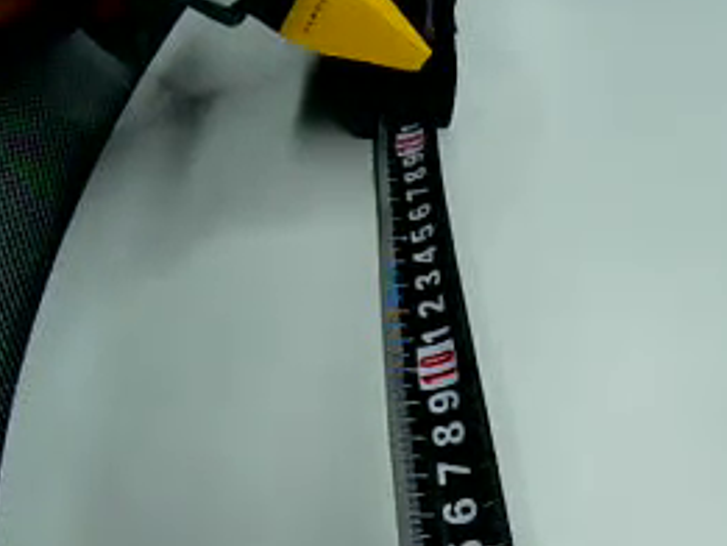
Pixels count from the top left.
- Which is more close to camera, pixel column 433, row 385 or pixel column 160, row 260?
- pixel column 433, row 385
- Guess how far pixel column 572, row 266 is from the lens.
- 18.0 cm
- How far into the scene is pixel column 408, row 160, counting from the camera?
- 21.5 cm
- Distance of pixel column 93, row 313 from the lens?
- 21.6 cm
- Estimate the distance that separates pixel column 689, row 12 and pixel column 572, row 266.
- 22.6 cm
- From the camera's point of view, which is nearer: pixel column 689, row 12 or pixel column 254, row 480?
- pixel column 254, row 480
